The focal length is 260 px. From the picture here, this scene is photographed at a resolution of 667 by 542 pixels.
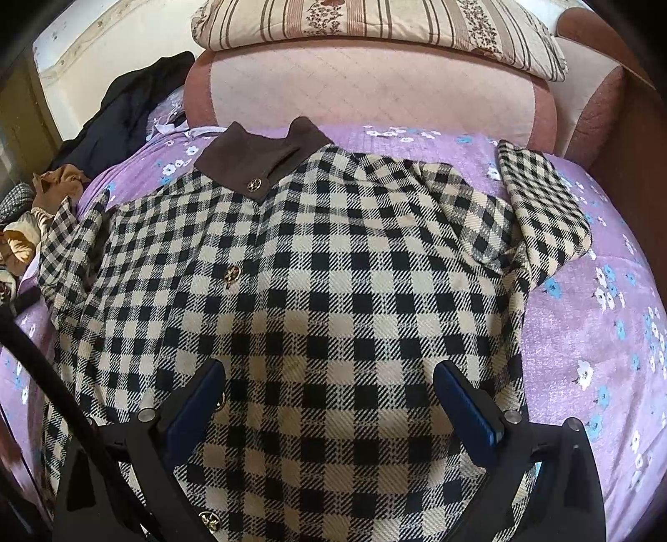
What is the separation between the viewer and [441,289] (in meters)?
0.157

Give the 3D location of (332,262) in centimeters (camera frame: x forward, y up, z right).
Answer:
(16.9, 1.6, 0.1)

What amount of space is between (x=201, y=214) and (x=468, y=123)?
0.472 metres

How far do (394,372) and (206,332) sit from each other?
12.2 cm

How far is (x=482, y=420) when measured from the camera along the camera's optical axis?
65mm

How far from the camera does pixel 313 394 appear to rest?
129 mm

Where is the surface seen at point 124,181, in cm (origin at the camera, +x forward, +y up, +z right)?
(31.9, 18.8, -36.7)

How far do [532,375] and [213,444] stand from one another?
0.227m

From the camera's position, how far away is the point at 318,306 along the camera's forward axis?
6.04 inches

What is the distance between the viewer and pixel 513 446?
1.97 inches

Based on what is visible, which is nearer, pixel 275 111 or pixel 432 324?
pixel 432 324

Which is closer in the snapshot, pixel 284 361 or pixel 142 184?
pixel 284 361

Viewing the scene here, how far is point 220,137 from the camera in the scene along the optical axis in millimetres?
280

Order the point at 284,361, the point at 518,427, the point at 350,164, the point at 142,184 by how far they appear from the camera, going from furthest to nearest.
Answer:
the point at 142,184 > the point at 350,164 > the point at 284,361 > the point at 518,427

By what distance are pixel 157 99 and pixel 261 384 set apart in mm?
775

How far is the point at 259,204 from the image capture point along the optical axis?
0.224 m

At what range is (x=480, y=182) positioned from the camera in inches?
10.21

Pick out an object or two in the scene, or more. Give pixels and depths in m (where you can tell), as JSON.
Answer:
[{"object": "pink padded headboard", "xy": [375, 91], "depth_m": 0.346}, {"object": "black-and-cream checked coat", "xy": [333, 292], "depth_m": 0.158}, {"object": "brown collar", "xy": [259, 163], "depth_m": 0.253}, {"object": "striped pillow", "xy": [375, 21]}]
